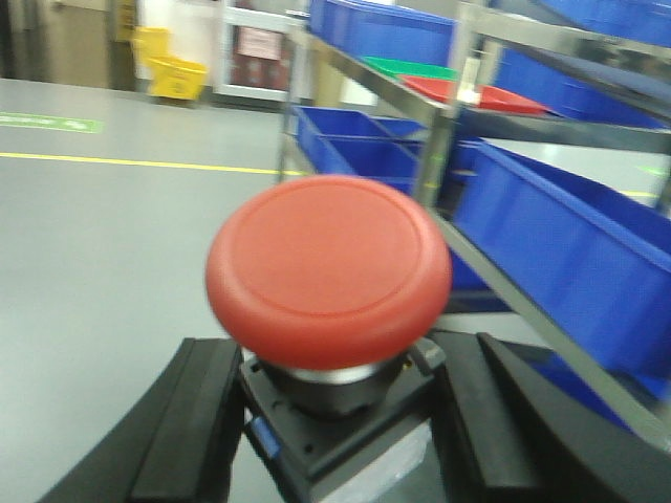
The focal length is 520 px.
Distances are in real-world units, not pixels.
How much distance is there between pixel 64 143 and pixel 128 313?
1.704 m

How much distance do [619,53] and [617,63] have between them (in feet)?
0.039

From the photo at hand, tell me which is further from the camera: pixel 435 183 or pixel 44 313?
pixel 44 313

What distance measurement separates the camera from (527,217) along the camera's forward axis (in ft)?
2.750

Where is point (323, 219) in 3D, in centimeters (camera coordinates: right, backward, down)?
(-0.2, -10.4, -0.3)

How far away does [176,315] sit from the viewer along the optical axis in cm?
173.5

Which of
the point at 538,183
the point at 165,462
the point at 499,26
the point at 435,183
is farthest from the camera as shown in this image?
the point at 435,183

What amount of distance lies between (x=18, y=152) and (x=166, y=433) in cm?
313.4

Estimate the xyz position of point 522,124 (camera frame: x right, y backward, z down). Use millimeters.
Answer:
(426, -1170, -246)

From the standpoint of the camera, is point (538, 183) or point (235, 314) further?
point (538, 183)

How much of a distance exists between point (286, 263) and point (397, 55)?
184.2 cm

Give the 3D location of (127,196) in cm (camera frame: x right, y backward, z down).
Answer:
(-98.0, -248.4, -17.7)

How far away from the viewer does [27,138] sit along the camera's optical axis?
293.5 cm

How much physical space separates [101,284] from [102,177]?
3.225ft

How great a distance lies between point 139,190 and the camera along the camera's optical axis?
2568 millimetres

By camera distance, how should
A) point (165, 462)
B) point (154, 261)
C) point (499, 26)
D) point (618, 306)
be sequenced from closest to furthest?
1. point (165, 462)
2. point (618, 306)
3. point (499, 26)
4. point (154, 261)

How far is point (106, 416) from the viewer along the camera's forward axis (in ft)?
4.366

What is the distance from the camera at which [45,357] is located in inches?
58.13

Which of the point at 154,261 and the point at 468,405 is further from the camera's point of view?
the point at 154,261

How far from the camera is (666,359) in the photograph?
665 mm

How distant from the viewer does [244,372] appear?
4.25 inches

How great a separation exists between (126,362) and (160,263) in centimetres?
55.4

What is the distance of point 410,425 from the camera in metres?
0.115
